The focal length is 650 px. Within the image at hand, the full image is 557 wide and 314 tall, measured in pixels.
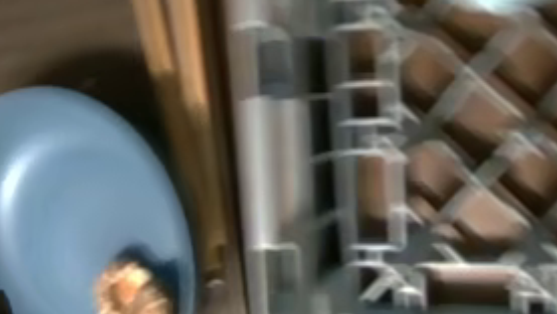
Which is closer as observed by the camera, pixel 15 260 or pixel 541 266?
pixel 541 266

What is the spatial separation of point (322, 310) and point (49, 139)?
0.730 feet

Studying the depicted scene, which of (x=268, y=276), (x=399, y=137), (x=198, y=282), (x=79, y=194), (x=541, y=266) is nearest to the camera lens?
(x=268, y=276)

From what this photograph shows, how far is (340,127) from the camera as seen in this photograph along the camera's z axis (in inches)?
13.71

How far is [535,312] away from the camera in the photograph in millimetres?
324

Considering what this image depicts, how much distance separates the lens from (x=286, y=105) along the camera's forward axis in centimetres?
29.8

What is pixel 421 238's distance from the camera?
30.9 cm

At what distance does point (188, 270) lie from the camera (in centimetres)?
37.0

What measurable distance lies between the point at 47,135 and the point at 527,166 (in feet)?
0.978

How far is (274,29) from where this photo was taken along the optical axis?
0.285 m

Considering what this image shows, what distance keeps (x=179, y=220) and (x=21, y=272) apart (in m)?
0.162

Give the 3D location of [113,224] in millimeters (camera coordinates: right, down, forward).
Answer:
(-106, 43, 434)

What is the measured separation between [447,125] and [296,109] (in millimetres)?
89

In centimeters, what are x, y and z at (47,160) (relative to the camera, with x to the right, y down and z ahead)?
(-15.3, 0.1, 44.7)

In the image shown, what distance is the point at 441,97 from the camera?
13.37 inches

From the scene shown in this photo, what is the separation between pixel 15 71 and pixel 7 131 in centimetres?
5.1

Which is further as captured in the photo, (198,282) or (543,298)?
(198,282)

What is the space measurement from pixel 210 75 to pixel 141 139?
0.055 meters

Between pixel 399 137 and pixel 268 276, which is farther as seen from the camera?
pixel 399 137

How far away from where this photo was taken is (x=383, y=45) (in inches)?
13.49

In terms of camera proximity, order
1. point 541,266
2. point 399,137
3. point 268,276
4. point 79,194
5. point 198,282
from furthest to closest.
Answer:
point 79,194 → point 198,282 → point 399,137 → point 541,266 → point 268,276

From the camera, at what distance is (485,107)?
33.0 cm

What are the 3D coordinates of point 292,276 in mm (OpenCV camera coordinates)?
(7, 54, 303)
